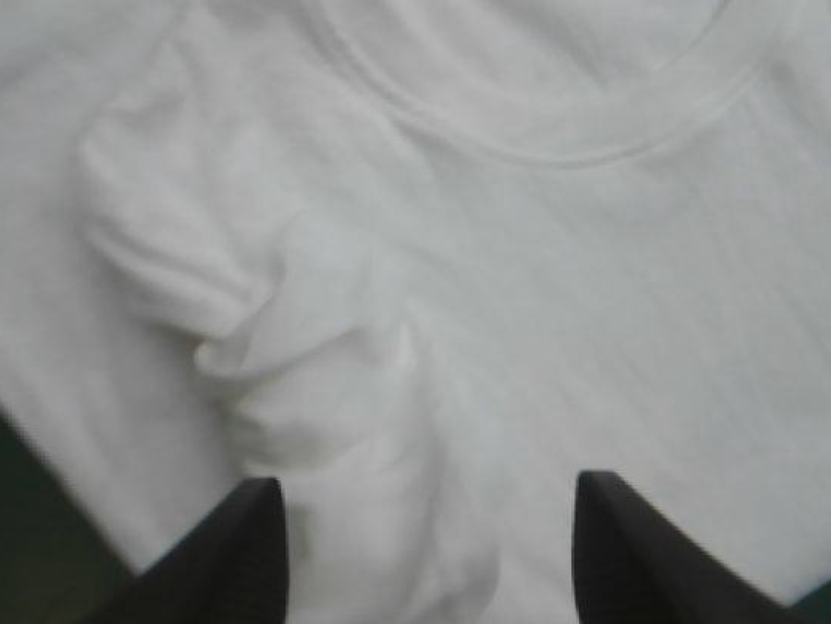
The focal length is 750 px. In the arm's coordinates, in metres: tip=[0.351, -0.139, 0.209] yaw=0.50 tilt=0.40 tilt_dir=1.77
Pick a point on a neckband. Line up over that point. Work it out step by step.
Neckband: pixel (608, 129)
Spot straight below the gripper: (380, 430)
Gap right in the picture ~ 0.082 m
Gap up in the picture ~ 0.102 m
Picture right, in the arm's axes = (cos(yaw), sin(yaw)) = (cos(0.50), sin(0.50)) = (0.878, 0.479)
Picture up, in the arm's axes = (-sin(yaw), cos(yaw)) = (-0.479, 0.878)
Move = gap right * picture right + gap up * picture up = 0.082 * (0.878, 0.479) + 0.102 * (-0.479, 0.878) = (0.023, 0.129) m
Goal = tip + move = (0.351, -0.139) + (0.023, 0.129) = (0.374, -0.010) m
Distance to move = sqrt(0.023**2 + 0.129**2) = 0.131 m
Lined up before moving (within 0.02 m)? 0.131 >= 0.02, so no
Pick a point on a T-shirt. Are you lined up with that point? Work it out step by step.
T-shirt: pixel (477, 251)
Spot straight below the gripper: (380, 430)
Gap right in the picture ~ 0.034 m
Gap up in the picture ~ 0.061 m
Picture right, in the arm's axes = (cos(yaw), sin(yaw)) = (cos(0.50), sin(0.50)) = (0.878, 0.479)
Picture up, in the arm's axes = (-sin(yaw), cos(yaw)) = (-0.479, 0.878)
Move = gap right * picture right + gap up * picture up = 0.034 * (0.878, 0.479) + 0.061 * (-0.479, 0.878) = (0.001, 0.070) m
Goal = tip + move = (0.351, -0.139) + (0.001, 0.070) = (0.352, -0.069) m
Distance to move = sqrt(0.001**2 + 0.070**2) = 0.070 m
Lined up (within 0.02 m)? 0.070 >= 0.02, so no
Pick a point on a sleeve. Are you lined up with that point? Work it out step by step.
Sleeve: pixel (316, 360)
Spot straight below the gripper: (380, 430)
Gap right in the picture ~ -0.021 m
Gap up in the picture ~ 0.025 m
Picture right, in the arm's axes = (cos(yaw), sin(yaw)) = (cos(0.50), sin(0.50)) = (0.878, 0.479)
Picture up, in the arm's axes = (-sin(yaw), cos(yaw)) = (-0.479, 0.878)
Move = gap right * picture right + gap up * picture up = -0.021 * (0.878, 0.479) + 0.025 * (-0.479, 0.878) = (-0.030, 0.012) m
Goal = tip + move = (0.351, -0.139) + (-0.030, 0.012) = (0.321, -0.127) m
Distance to move = sqrt((-0.030)**2 + 0.012**2) = 0.032 m
Lined up (within 0.02 m)? 0.032 >= 0.02, so no
